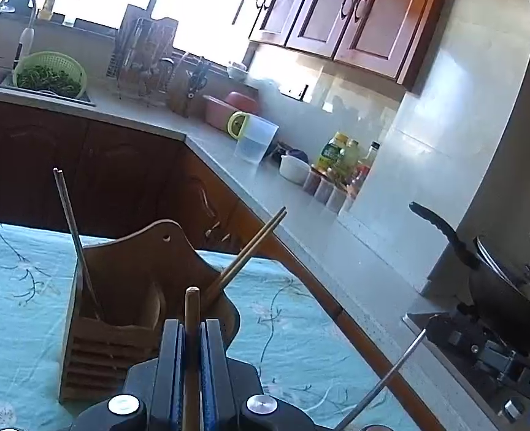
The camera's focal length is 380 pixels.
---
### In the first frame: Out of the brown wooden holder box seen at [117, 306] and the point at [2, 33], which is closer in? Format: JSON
{"answer": "brown wooden holder box seen at [117, 306]"}

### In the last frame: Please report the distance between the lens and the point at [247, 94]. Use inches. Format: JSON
{"answer_in": 78.9}

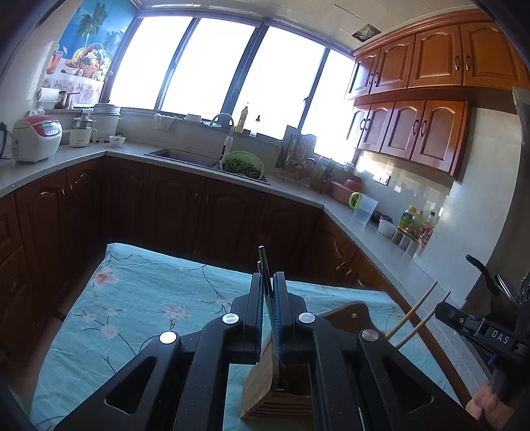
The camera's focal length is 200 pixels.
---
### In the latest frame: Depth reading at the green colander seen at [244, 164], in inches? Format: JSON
{"answer_in": 52.9}

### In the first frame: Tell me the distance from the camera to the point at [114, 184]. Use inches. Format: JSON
{"answer_in": 51.3}

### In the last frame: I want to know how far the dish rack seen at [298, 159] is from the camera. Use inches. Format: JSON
{"answer_in": 61.7}

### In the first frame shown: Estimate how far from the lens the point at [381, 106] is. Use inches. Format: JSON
{"answer_in": 54.3}

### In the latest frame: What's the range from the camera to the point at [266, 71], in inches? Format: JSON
{"answer_in": 54.7}

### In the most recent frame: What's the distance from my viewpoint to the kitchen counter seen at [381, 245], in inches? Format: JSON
{"answer_in": 34.0}

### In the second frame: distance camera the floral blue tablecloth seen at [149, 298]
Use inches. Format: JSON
{"answer_in": 11.0}

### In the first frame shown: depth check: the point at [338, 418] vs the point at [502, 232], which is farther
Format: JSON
{"answer": "point at [502, 232]"}

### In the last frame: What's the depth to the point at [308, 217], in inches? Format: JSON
{"answer_in": 47.4}

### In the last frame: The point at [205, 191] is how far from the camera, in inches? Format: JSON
{"answer_in": 42.3}

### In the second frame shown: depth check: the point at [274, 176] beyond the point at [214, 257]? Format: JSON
{"answer": true}

